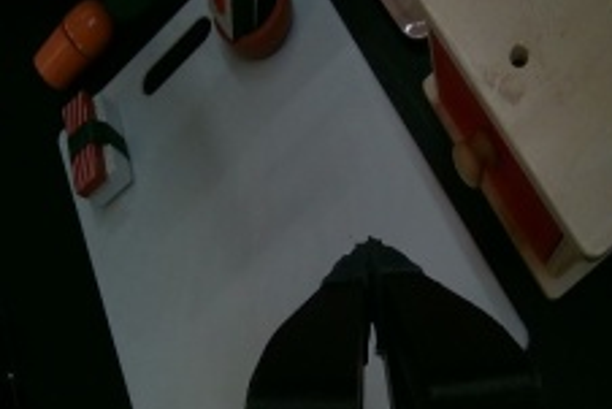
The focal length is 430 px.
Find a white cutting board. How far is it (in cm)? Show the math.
Position in the image: (250, 182)
Edges: (109, 321), (411, 140)
Size in the image = sqrt((411 - 109)^2 + (321 - 140)^2) = 352 px
Actual size: about 26.6 cm
Distance from the camera = focal length * actual size / size in the image = 430 * 26.6 / 352 = 32.5 cm
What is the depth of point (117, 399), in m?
0.329
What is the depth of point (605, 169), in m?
0.169
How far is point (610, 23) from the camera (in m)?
0.178
